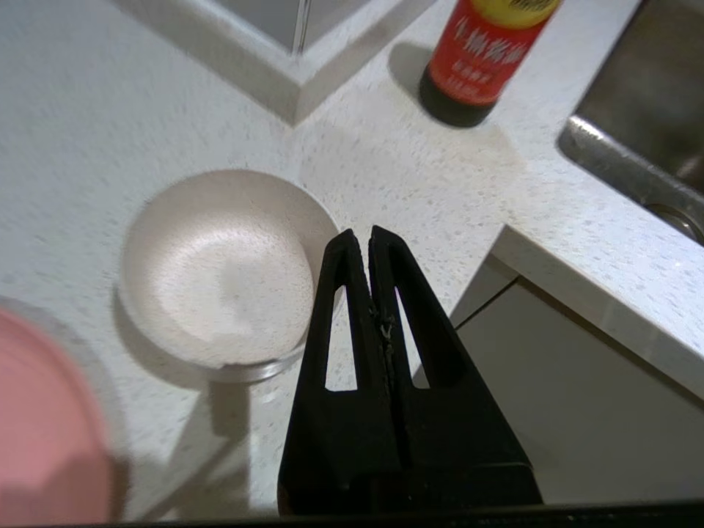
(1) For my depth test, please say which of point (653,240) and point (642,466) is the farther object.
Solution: Farther: point (642,466)
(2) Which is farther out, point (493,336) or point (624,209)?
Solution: I'd go with point (493,336).
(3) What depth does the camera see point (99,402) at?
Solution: Point (99,402) sits about 244 millimeters away.
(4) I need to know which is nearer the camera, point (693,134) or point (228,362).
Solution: Point (228,362).
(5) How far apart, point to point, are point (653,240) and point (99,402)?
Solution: It's about 413 millimeters.
